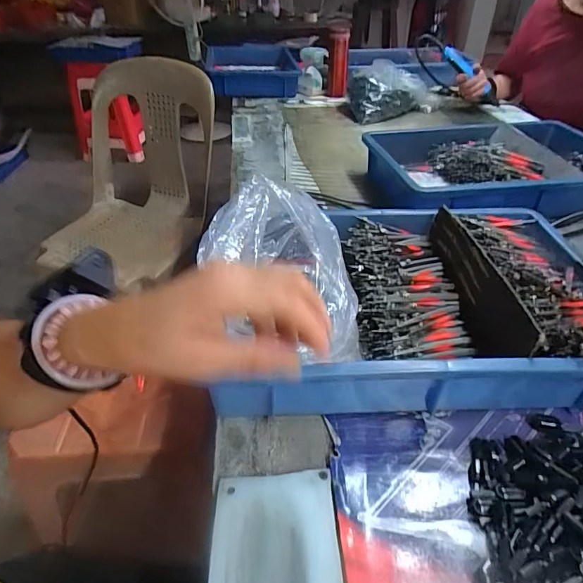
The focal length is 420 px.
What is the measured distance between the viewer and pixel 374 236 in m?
0.54

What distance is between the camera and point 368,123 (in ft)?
3.69

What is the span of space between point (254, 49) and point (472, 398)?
66.35 inches

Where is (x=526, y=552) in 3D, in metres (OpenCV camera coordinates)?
(0.167, 0.185, 0.297)

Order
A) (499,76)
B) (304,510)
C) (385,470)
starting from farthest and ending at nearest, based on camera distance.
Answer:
(499,76), (385,470), (304,510)

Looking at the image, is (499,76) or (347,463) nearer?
(347,463)

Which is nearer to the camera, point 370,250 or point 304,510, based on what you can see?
point 304,510

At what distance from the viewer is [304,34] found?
2.55 meters

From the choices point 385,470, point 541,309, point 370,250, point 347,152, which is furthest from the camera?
point 347,152

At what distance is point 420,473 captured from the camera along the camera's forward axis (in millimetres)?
364

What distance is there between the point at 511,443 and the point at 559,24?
111.4 centimetres

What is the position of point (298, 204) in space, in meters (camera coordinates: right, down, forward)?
(0.008, -0.093, 0.457)

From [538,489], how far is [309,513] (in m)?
0.18

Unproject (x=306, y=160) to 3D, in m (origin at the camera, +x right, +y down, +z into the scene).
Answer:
(0.033, -0.291, 0.940)

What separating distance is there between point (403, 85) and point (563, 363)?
0.97m

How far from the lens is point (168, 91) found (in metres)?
1.11

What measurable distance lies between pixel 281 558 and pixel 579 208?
0.65 m

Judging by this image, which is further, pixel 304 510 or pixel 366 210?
pixel 366 210

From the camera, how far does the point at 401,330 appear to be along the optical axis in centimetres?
42.0

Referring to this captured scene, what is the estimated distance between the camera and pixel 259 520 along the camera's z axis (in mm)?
318

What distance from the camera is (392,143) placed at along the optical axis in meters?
0.85

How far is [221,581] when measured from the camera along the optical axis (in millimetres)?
291

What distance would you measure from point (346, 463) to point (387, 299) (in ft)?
0.56
